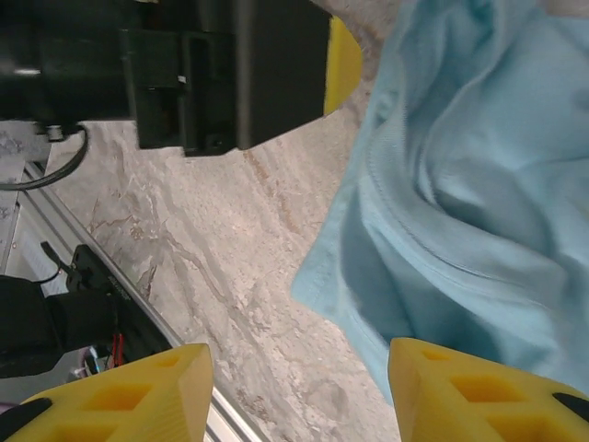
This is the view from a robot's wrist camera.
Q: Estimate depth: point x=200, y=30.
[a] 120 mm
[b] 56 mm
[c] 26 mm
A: a
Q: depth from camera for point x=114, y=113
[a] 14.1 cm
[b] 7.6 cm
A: a
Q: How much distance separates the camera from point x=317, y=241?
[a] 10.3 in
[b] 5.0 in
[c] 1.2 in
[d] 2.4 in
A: a
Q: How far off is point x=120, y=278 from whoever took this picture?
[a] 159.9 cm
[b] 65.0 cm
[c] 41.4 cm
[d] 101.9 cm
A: c
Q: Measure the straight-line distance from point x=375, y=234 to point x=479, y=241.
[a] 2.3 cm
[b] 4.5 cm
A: b
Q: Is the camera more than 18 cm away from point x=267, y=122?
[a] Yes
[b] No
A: b
